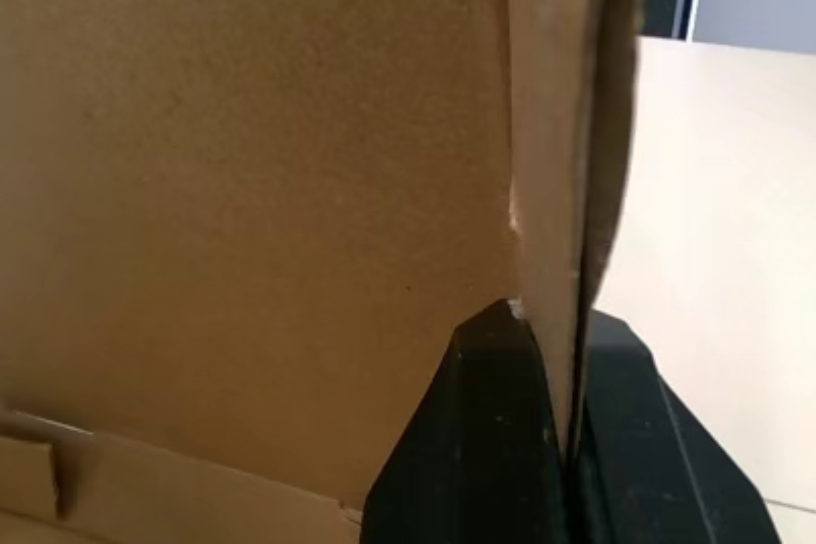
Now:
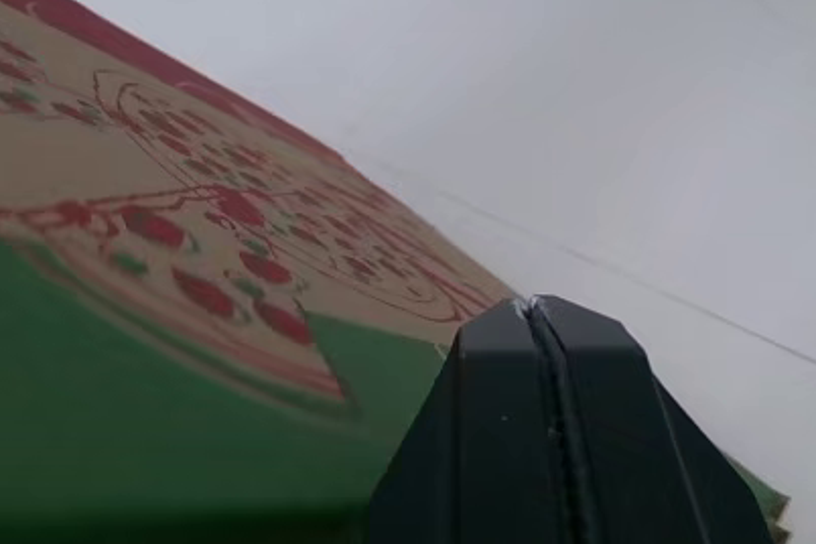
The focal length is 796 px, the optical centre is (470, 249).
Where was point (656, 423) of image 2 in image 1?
on the gripper
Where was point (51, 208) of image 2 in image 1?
out of view
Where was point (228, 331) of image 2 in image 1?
out of view
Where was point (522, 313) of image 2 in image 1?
on the gripper
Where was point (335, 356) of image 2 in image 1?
out of view
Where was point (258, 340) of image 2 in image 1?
out of view
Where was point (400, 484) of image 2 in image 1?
on the gripper
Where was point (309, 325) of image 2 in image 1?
out of view
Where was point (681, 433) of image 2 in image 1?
on the gripper
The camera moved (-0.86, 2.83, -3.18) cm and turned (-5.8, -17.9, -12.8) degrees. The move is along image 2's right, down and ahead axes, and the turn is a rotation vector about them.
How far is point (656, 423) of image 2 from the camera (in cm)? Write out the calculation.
Same point in image 1: it moves with the camera, so can't triangulate
Depth by eye ≈ 6.9 cm
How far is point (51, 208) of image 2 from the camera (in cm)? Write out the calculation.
Same point in image 1: out of view, so can't triangulate
Depth by eye ≈ 10.3 cm
